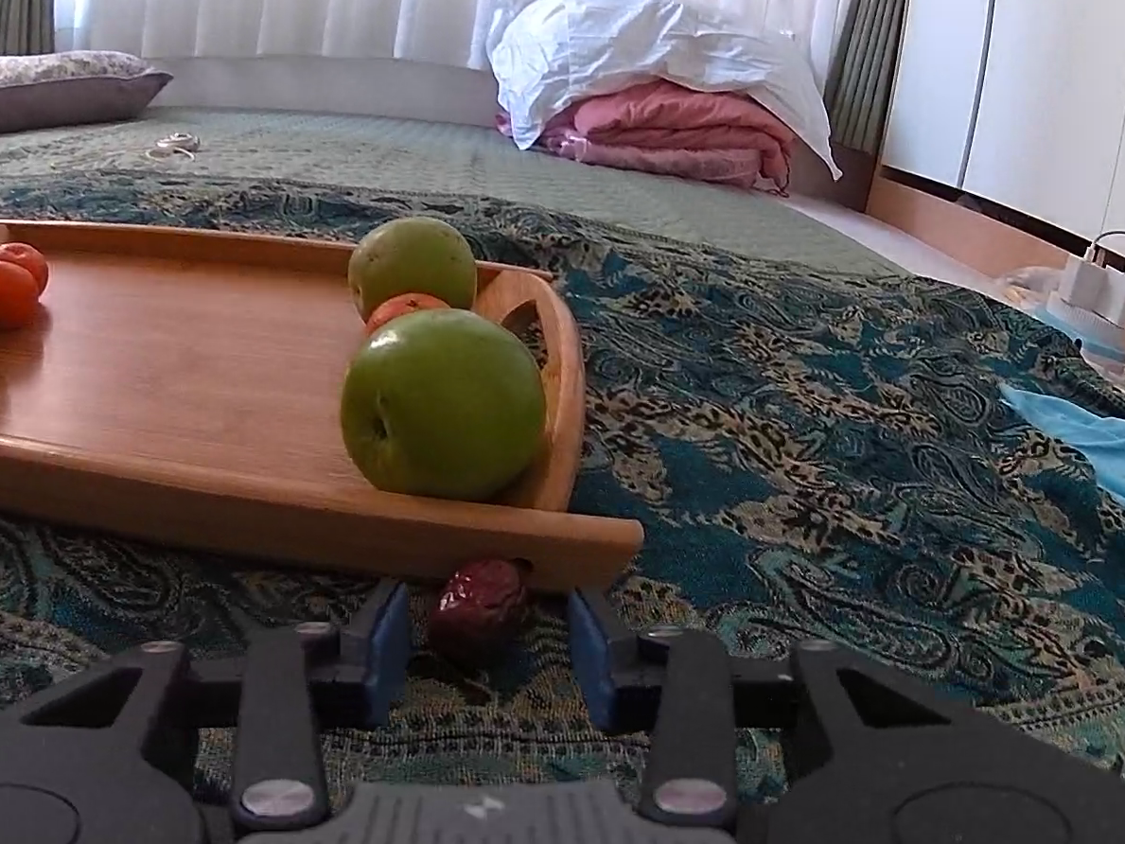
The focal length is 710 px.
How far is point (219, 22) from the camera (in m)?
1.481
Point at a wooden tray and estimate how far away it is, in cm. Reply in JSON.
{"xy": [166, 405], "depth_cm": 24.0}
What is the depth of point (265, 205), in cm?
55.3
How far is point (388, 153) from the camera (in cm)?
99.7
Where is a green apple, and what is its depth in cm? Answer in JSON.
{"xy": [440, 409], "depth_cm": 18.2}
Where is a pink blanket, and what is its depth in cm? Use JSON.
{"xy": [650, 127], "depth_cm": 126.8}
